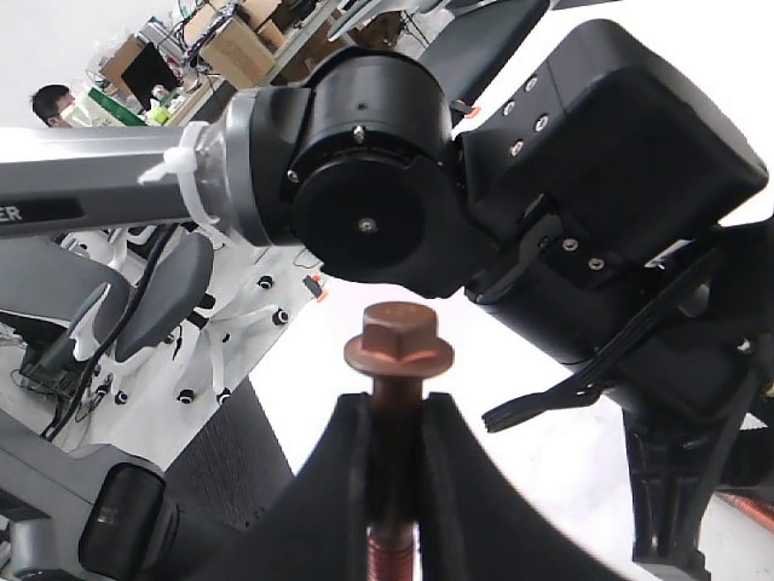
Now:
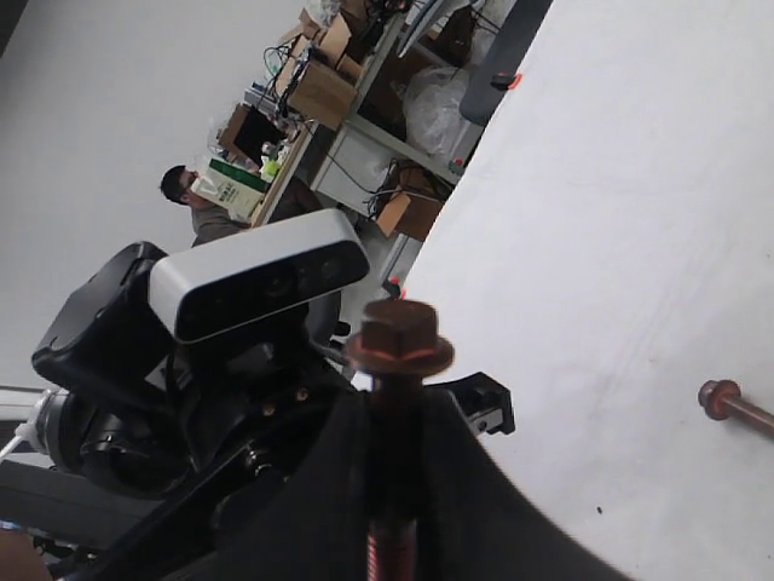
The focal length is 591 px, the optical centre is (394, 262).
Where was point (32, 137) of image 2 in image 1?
out of view
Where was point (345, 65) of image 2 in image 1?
[267, 31]
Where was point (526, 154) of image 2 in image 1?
hidden
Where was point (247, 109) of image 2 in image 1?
[142, 44]
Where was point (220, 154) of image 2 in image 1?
[99, 83]
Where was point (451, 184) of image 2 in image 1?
hidden
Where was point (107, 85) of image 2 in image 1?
out of view
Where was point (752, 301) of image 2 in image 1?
hidden
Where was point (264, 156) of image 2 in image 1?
[154, 100]
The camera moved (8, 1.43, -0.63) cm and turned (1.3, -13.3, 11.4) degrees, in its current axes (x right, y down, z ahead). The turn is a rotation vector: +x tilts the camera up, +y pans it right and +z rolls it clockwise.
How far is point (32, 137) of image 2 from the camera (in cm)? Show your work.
Same point in image 1: out of view, so can't triangulate
Estimated depth ≈ 326.1 cm
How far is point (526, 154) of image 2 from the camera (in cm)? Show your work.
Same point in image 1: hidden, so can't triangulate
Estimated depth ≈ 58.1 cm
